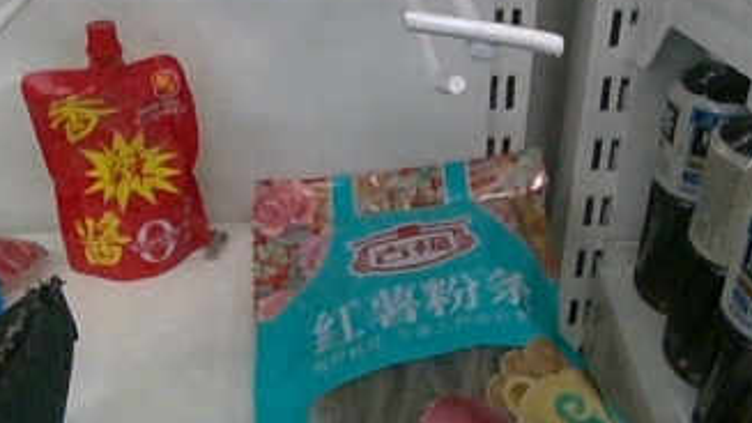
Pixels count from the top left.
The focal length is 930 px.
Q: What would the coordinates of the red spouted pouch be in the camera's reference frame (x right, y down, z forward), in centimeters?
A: (-15.0, 0.3, 55.8)
